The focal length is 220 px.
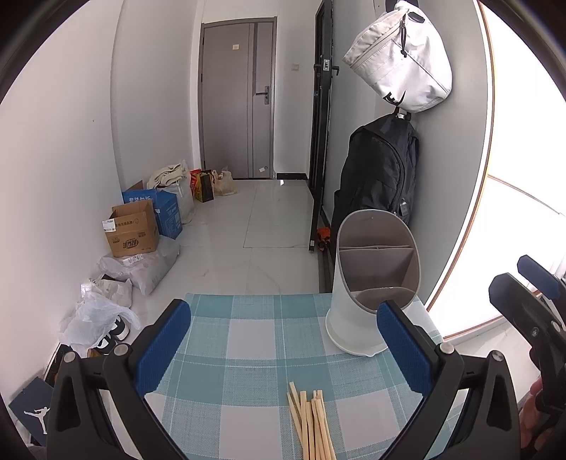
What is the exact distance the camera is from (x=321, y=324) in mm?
328

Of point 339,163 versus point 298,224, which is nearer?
point 339,163

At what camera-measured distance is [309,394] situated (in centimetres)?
22.6

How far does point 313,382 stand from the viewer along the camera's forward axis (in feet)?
0.788

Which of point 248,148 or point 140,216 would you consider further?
point 248,148

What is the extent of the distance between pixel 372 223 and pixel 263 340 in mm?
229

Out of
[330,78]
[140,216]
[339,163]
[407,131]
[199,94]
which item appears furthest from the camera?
[199,94]

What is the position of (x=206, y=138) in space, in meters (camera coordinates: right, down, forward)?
(-0.890, -1.194, 2.223)

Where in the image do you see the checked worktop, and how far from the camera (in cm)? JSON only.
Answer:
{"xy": [248, 340], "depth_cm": 29.8}

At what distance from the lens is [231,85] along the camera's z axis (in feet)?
6.223

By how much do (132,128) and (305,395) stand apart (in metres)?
1.606

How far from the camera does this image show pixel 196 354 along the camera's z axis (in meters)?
0.266

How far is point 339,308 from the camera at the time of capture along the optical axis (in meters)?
0.257

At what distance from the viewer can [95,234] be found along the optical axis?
2.632ft

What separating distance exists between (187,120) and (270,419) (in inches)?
98.86

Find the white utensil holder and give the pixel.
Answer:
(371, 287)

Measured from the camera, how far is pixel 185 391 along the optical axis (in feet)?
0.695

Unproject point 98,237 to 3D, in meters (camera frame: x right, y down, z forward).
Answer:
(-0.946, -0.022, 0.820)

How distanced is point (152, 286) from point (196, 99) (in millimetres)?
2081
